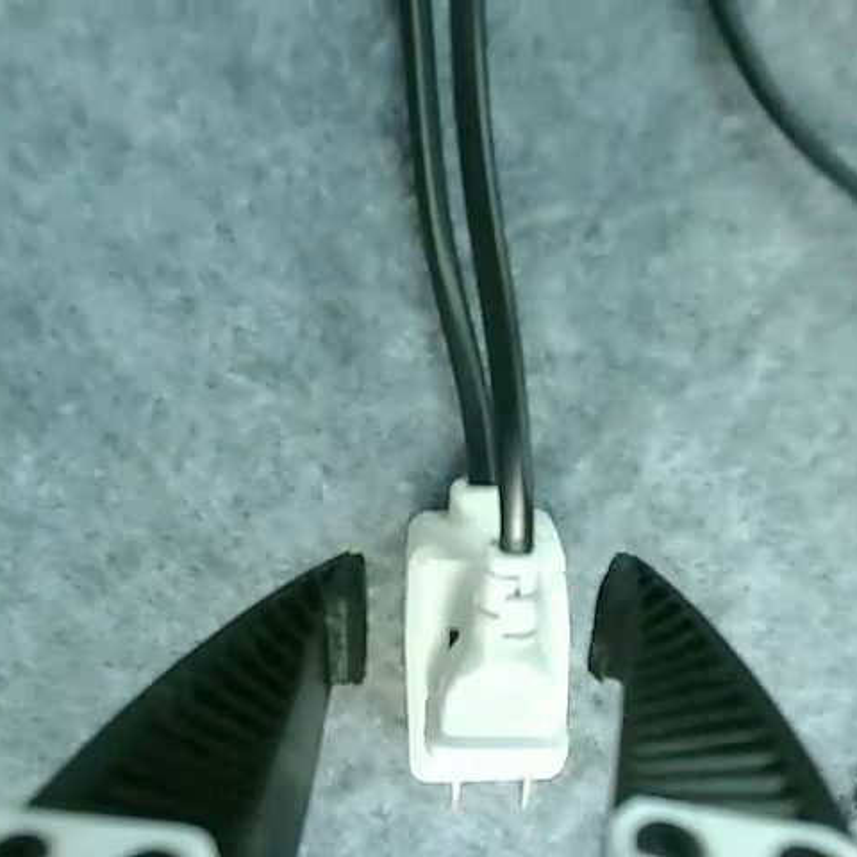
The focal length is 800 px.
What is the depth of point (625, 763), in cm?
8.6
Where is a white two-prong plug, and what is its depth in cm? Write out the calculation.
Position in the image: (486, 607)
Opposite edges: (487, 488), (487, 781)
Apparent size = 781 − 488 = 293 px
Real size ≈ 5.3 cm
Depth = focal length × real size / apparent size = 800 × 5.3 / 293 = 14.5 cm
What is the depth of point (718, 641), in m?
0.103
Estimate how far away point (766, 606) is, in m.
0.157
